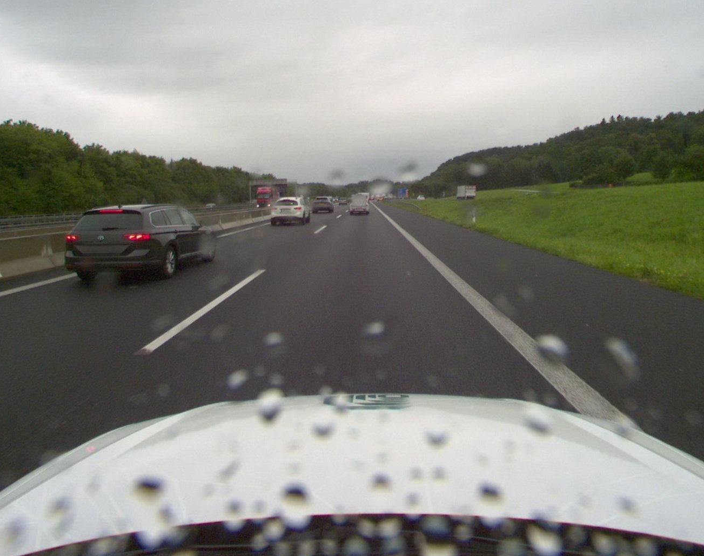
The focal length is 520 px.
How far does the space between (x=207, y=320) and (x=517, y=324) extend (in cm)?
381

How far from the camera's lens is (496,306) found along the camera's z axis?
24.0 ft

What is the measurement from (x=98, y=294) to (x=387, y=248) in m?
8.68

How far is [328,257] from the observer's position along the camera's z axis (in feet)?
45.3

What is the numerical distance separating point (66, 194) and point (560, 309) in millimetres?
81347

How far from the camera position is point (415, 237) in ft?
64.6

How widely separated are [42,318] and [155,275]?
2.72 m

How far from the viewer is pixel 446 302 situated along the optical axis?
761 centimetres

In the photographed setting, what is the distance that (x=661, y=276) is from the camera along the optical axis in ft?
31.0

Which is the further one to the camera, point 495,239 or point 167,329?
point 495,239

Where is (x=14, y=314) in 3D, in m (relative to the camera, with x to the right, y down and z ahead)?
(-4.57, 0.45, 7.34)

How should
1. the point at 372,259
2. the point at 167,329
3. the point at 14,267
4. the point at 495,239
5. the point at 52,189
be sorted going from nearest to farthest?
the point at 167,329 → the point at 14,267 → the point at 372,259 → the point at 495,239 → the point at 52,189

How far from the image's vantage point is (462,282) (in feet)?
30.7

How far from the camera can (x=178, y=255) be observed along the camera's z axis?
11.1m

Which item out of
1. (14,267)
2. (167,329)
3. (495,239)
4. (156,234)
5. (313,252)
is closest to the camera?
(167,329)

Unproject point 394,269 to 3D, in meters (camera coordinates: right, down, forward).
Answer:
(0.91, -0.20, 11.27)

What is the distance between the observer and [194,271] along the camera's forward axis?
37.3 ft

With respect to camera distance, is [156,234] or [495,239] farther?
[495,239]

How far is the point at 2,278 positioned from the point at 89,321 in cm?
491

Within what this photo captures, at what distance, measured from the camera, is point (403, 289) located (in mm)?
8826

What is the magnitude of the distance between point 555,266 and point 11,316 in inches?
386

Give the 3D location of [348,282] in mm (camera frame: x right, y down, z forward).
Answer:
(-46, 54, 9607)

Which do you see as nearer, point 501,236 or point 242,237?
point 501,236
